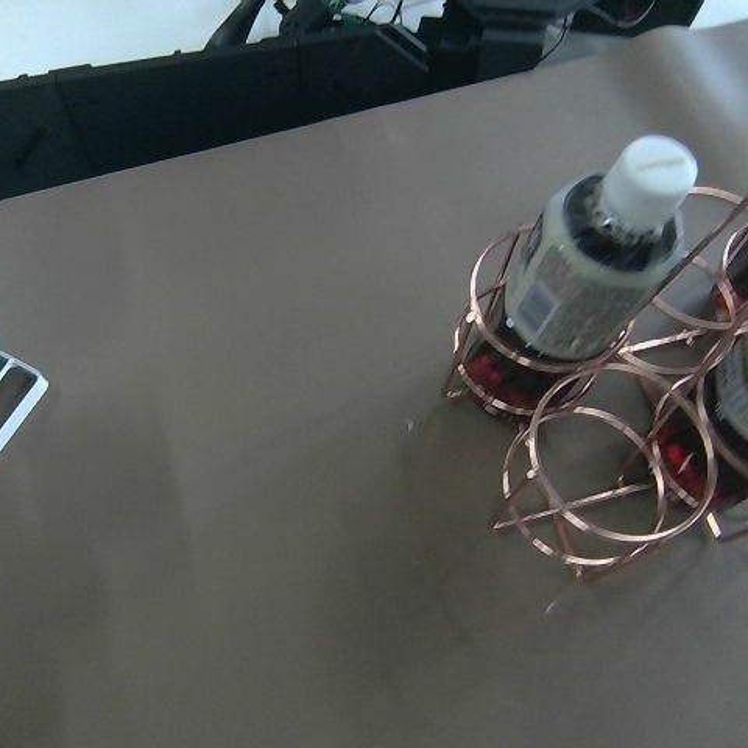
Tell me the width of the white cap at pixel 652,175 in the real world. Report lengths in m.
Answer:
~0.031 m
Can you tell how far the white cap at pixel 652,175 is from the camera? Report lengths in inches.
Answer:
~10.9 in
